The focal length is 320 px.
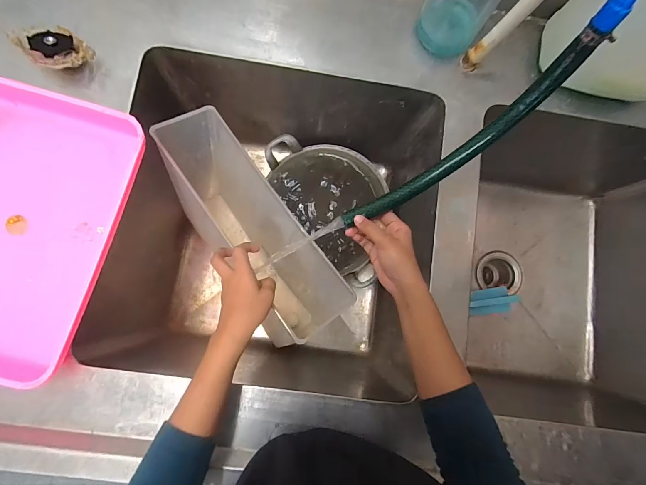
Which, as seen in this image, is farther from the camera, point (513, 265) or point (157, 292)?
point (513, 265)

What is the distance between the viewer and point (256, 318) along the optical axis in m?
0.38

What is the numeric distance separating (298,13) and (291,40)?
0.05 m

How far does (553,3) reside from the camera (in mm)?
482

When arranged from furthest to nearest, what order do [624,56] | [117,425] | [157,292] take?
1. [157,292]
2. [624,56]
3. [117,425]

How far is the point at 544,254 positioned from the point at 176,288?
876mm

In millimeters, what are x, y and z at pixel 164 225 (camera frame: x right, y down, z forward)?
(-314, -33, 637)

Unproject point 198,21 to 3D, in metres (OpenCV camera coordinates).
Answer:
(-0.185, -0.328, 0.478)

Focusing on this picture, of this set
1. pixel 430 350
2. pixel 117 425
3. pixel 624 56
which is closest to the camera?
pixel 430 350

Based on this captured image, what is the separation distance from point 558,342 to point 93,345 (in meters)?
0.99

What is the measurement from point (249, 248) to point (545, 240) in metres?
0.74

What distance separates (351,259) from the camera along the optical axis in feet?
2.19

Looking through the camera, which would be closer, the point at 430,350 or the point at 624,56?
the point at 430,350

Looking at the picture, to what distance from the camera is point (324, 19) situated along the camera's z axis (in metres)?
0.50

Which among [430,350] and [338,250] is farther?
[338,250]

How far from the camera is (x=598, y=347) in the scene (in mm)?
802

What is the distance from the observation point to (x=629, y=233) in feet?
2.42

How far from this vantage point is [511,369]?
2.432ft

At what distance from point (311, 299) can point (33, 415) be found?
43.7cm

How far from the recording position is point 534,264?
0.80 metres

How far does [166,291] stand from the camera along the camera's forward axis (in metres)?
0.68

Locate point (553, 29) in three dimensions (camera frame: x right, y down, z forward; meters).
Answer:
(0.347, -0.321, 0.486)

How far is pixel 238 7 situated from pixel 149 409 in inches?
22.86
